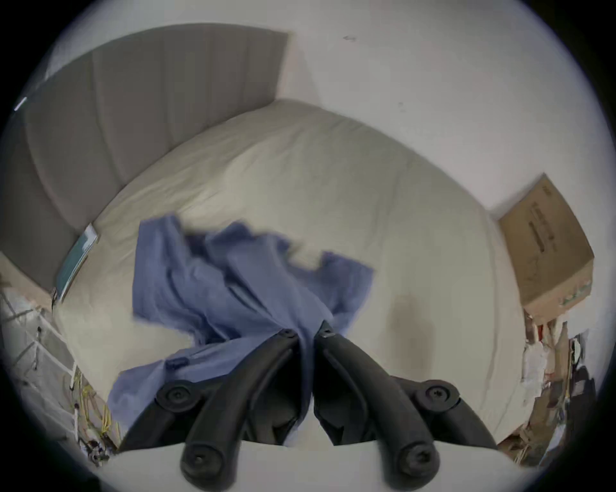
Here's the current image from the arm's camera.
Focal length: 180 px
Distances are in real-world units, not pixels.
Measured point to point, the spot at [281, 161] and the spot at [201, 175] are 0.188 m apart.
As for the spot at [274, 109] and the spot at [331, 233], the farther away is the spot at [274, 109].
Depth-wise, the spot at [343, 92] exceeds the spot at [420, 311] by 0.359 m.
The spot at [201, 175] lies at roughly 0.327 m from the camera.
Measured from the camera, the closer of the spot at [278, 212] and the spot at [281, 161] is the spot at [278, 212].
